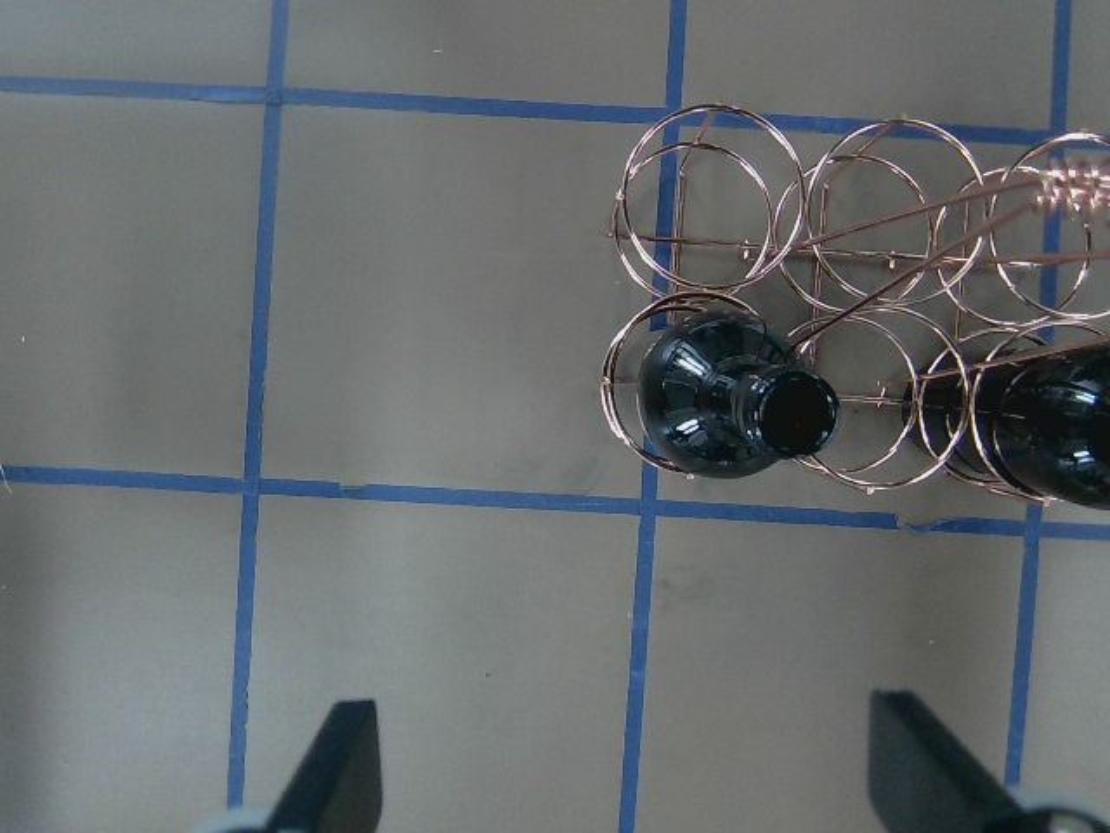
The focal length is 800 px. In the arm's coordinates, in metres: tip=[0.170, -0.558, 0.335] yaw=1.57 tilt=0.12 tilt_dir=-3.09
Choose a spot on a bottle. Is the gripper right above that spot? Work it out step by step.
Bottle: pixel (731, 406)
Going straight down, the gripper lands at: (585, 528)
Offset right in the image ≈ 0.047 m
Offset up in the image ≈ 0.065 m
Image right, in the arm's axes = (cos(yaw), sin(yaw)) = (cos(1.57), sin(1.57)) = (0.001, 1.000)
Image up, in the arm's axes = (-sin(yaw), cos(yaw)) = (-1.000, 0.001)
Move = offset right × image right + offset up × image up = 0.047 × (0.001, 1.000) + 0.065 × (-1.000, 0.001) = (-0.065, 0.047) m
New position = tip + move = (0.170, -0.558) + (-0.065, 0.047) = (0.105, -0.511) m
Length of the move = √((-0.065)² + 0.047²) = 0.080 m
Lined up (within 0.02 m)? 0.080 ≥ 0.02, so no
